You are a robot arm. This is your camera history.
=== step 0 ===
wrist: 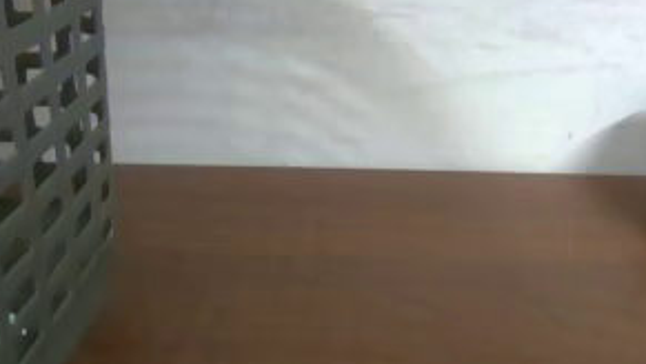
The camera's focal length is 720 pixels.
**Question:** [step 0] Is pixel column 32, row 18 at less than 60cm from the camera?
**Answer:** Yes

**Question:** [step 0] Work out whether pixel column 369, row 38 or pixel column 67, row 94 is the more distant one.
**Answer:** Pixel column 369, row 38

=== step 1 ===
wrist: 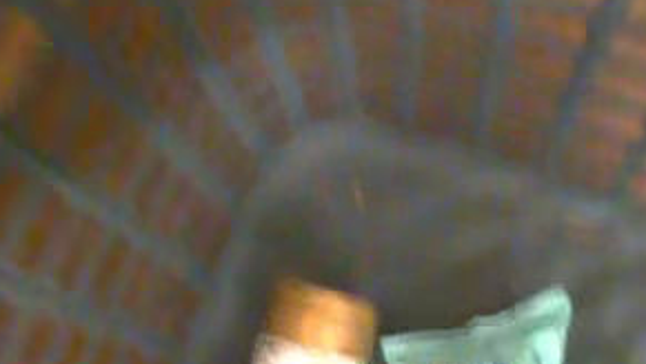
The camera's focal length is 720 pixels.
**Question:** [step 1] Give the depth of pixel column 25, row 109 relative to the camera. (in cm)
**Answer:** Roughly 21.4cm

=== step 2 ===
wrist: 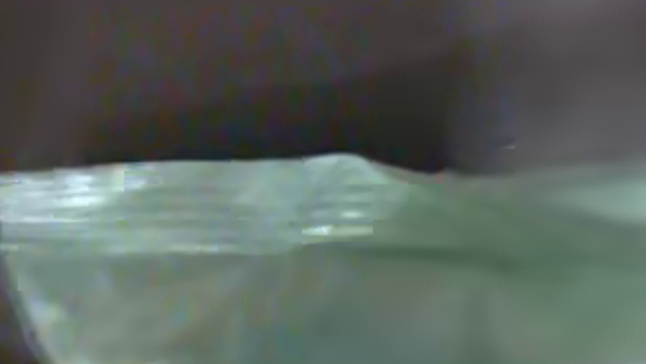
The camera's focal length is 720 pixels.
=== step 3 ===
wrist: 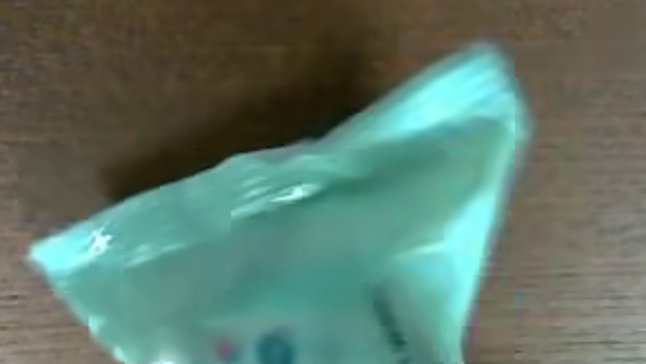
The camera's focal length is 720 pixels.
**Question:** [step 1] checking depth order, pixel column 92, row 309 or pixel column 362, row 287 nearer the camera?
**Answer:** Pixel column 92, row 309

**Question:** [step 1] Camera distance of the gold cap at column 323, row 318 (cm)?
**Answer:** Roughly 30.7cm

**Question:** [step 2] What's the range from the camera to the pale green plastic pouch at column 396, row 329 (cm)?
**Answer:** Roughly 8.5cm

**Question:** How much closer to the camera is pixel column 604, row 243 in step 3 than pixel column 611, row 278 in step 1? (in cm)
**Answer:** 20.2cm

